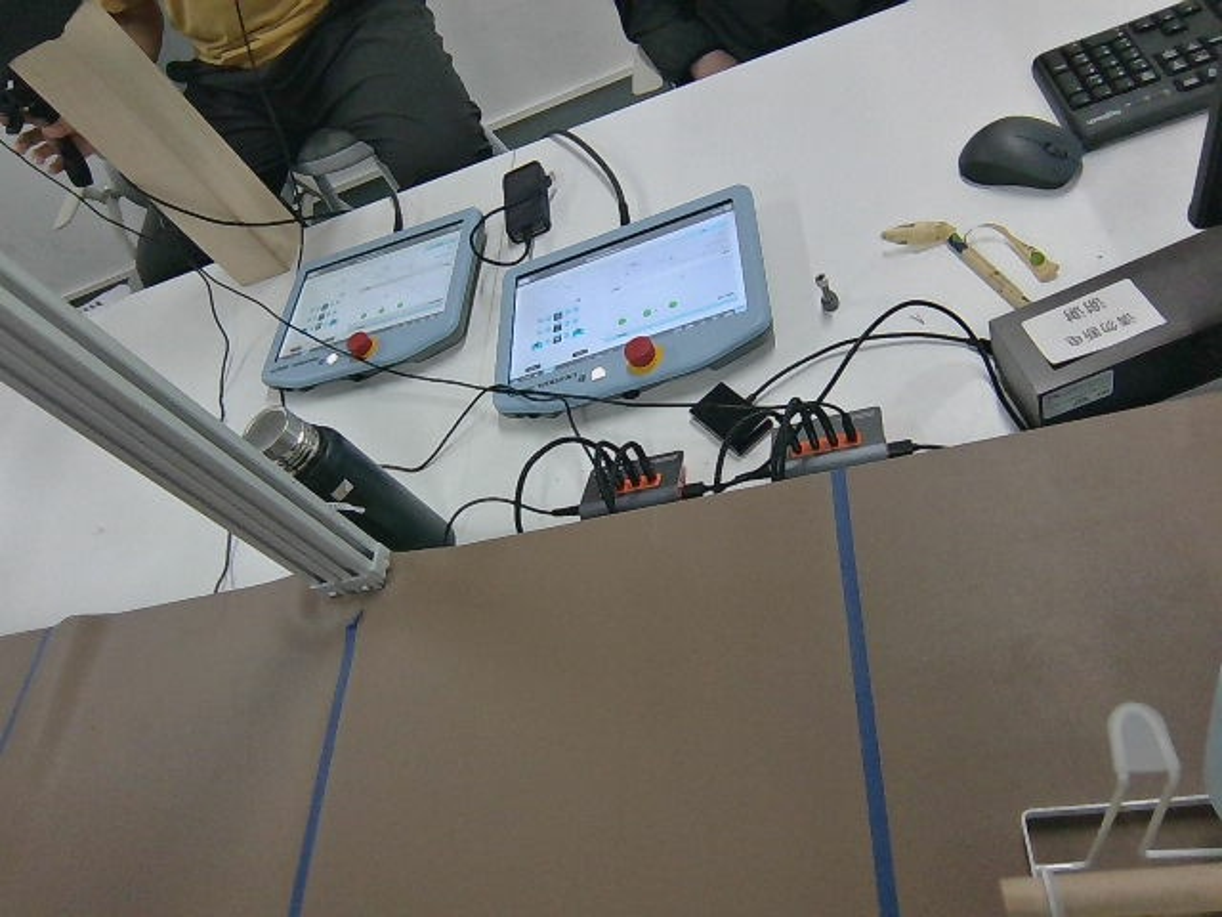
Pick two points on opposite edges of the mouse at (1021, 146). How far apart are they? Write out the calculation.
Real size ≈ 6.2 cm
Edge pixels: (1019, 185), (1024, 118)
Apparent size = √((1024 − 1019)² + (185 − 118)²) = 67 px
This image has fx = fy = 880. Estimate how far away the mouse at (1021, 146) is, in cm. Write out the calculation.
Distance = focal length × real size / apparent size = 880 × 6.2 / 67 = 81.4 cm
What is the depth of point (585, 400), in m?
0.857
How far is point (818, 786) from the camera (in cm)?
50.7
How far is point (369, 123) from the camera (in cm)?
136.6
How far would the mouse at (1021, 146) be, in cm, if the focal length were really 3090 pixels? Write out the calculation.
Distance = focal length × real size / apparent size = 3090 × 6.2 / 67 = 285.9 cm
